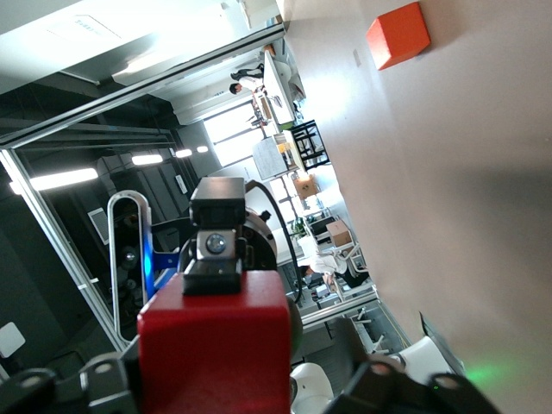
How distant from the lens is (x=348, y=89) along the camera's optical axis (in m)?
0.738

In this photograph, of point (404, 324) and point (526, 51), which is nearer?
point (526, 51)

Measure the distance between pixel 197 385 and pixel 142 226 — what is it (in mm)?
188

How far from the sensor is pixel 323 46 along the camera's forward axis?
817 mm

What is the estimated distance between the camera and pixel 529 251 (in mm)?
340

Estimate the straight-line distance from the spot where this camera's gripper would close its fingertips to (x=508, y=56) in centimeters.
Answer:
29.6

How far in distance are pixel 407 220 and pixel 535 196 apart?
0.376 m

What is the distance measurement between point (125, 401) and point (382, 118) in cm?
60.6

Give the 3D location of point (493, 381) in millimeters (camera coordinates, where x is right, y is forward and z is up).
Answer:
(356, 545, -286)

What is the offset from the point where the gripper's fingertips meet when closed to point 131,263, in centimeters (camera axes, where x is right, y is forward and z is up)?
(-10.8, 10.6, 1.5)

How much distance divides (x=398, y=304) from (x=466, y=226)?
2.157ft

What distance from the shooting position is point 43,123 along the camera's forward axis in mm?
1231

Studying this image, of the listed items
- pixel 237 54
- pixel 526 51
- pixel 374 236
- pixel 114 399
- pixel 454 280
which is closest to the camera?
pixel 114 399

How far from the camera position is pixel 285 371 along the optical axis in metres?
0.117

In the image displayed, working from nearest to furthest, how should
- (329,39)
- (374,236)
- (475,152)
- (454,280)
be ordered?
(475,152)
(454,280)
(329,39)
(374,236)

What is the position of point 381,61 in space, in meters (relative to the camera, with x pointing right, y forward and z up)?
(0.127, 0.406, 0.180)

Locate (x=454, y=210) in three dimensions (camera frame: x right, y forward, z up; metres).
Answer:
(0.248, 0.466, -0.004)

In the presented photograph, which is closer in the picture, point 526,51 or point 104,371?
point 104,371

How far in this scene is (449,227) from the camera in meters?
0.499

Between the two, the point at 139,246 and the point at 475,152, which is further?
the point at 475,152

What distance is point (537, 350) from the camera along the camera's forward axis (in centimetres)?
39.2

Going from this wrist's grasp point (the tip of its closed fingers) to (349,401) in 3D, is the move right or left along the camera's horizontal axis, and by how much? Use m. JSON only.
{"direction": "right", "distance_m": 0.030}

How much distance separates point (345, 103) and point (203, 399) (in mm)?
780

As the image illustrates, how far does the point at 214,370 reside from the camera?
115 millimetres

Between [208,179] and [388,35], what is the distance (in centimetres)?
31.9

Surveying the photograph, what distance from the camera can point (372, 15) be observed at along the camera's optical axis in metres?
0.492

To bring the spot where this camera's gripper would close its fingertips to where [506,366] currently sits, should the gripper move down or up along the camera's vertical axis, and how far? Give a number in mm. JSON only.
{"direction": "down", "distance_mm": 172}
